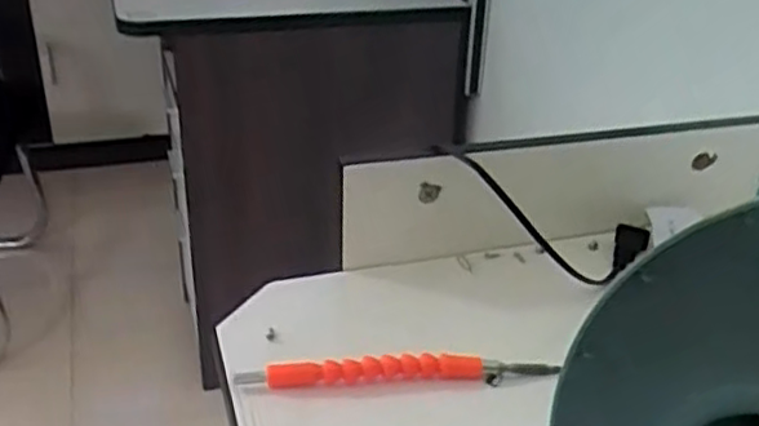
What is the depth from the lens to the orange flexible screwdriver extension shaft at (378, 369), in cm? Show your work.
Edge pixels: (234, 373), (559, 369)
Actual size parallel to the image plane ≈ 21.6 cm
Size in the image = √((559 − 234)² + (373 − 369)²) = 325 px
Focal length ≈ 810 px
Distance = focal length × actual size / size in the image = 810 × 21.6 / 325 = 53.8 cm
